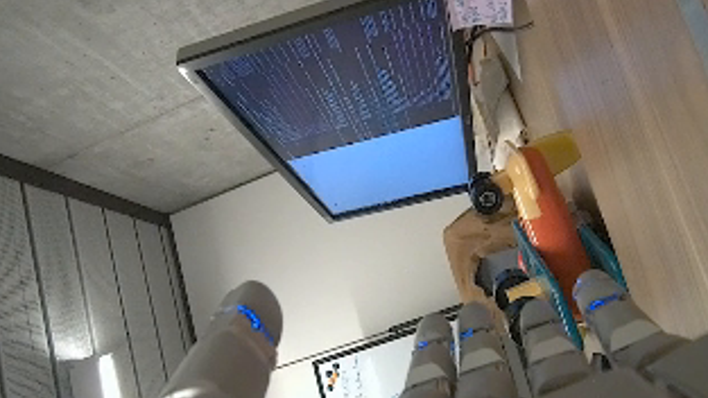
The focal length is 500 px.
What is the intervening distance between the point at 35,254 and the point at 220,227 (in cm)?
87.9

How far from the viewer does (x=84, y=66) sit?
161.0 cm

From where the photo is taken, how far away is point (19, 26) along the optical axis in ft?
4.679

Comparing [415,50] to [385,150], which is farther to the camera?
[385,150]

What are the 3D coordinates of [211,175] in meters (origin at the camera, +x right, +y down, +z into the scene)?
(-0.663, -0.089, 2.394)

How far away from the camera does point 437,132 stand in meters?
0.906

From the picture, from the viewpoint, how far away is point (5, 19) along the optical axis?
4.579ft

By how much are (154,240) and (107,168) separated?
499 mm

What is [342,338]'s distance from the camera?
227.8 centimetres

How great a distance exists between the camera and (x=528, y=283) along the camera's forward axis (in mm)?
709

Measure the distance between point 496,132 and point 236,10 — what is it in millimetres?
888

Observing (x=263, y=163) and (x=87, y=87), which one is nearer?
(x=87, y=87)

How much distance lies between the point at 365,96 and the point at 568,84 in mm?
357

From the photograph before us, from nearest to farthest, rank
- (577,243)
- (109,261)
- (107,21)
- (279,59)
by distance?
(577,243) → (279,59) → (107,21) → (109,261)

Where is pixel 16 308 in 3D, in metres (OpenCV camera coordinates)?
(-1.141, 0.347, 1.686)

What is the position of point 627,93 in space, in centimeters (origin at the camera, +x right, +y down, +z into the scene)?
(19.2, -6.5, 36.2)

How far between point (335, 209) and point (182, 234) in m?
1.720

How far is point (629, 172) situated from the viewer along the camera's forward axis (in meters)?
0.392

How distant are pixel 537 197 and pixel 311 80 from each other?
0.350 m

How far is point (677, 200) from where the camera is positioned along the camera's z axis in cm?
32.5

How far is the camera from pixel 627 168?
1.293ft

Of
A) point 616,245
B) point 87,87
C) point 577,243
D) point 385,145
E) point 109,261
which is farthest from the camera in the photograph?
point 109,261

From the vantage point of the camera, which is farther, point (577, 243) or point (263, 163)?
point (263, 163)
